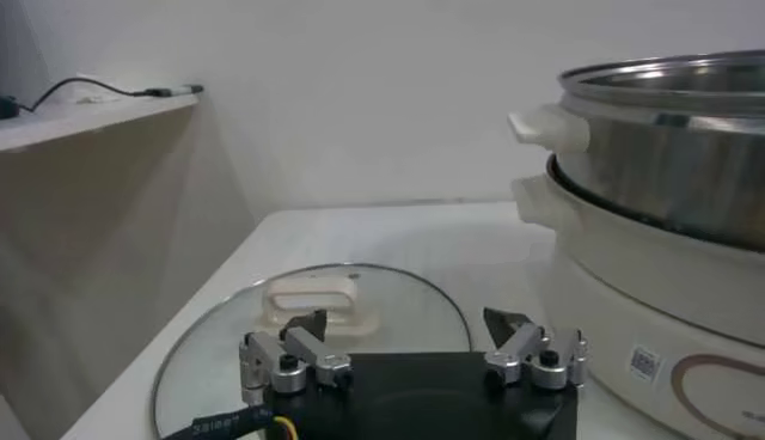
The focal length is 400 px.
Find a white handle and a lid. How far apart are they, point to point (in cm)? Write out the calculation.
White handle: pixel (548, 127), depth ~ 26.7 cm
Lid: pixel (412, 313), depth ~ 40.5 cm
Gap in the image plane ~ 17.7 cm
Depth gap = 40.5 - 26.7 = 13.8 cm
Straight-line distance = sqrt(gap in the image plane**2 + depth gap**2) = sqrt(17.7**2 + 13.8**2) = 22.4 cm
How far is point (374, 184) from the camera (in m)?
0.674
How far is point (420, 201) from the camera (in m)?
0.677
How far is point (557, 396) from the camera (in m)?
0.145
